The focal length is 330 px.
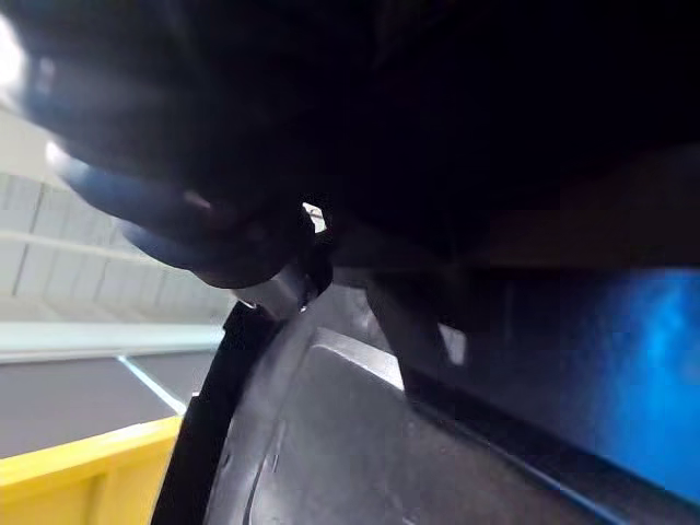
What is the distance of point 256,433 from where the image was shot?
0.140 metres

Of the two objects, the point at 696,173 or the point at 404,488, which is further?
the point at 404,488

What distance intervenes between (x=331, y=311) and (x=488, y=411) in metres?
0.065

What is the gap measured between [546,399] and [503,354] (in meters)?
0.011

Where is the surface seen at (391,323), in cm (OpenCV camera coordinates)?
(1.6, 1.5, 10.2)

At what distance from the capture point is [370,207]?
9.2 centimetres

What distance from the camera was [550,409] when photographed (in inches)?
2.59

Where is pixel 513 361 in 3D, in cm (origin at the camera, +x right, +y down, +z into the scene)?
(3.7, 1.9, 7.1)

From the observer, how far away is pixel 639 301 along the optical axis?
0.204 ft

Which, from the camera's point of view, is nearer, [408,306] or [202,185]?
[202,185]

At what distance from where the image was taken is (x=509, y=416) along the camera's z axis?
2.78 inches

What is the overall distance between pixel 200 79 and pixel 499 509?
9.6 centimetres

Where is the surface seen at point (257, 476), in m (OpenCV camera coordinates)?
(-0.034, 0.082, 0.134)

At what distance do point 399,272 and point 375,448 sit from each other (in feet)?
0.174

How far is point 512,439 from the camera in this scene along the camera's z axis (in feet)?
0.230

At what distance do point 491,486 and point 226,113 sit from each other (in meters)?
0.088

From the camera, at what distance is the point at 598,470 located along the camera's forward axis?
0.197 ft

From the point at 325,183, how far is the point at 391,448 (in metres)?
0.074

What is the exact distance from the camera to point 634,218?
0.069 meters

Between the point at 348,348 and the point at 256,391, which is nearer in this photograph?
the point at 348,348

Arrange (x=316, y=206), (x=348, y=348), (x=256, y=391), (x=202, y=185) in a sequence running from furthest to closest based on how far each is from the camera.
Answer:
(x=256, y=391) > (x=348, y=348) > (x=316, y=206) > (x=202, y=185)

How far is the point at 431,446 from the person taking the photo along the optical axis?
3.31 inches

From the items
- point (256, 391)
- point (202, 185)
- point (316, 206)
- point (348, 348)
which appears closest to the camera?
point (202, 185)
